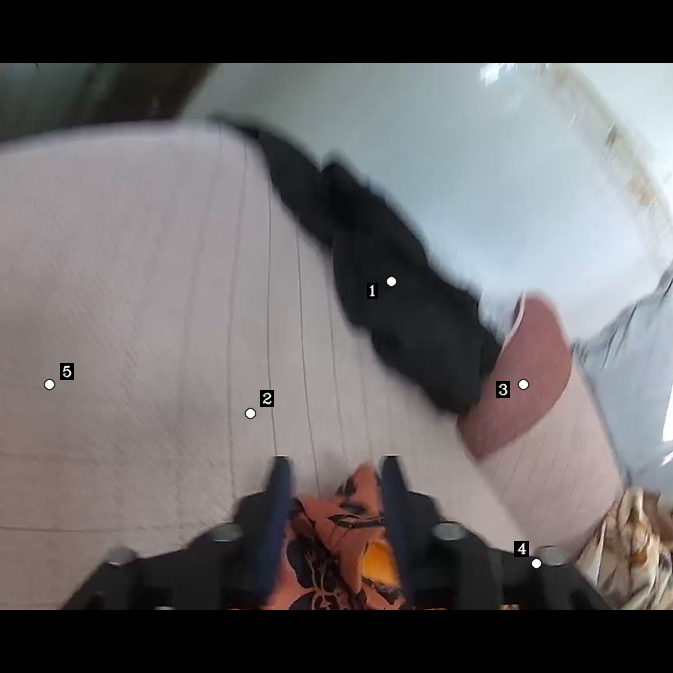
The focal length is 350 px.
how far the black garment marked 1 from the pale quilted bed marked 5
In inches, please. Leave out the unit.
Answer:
12.4
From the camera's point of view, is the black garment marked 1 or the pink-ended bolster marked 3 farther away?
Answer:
pink-ended bolster
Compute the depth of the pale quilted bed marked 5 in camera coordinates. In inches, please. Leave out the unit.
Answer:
5.0
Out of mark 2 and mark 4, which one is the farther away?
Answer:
mark 2
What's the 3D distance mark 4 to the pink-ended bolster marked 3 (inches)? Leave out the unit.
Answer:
17.9
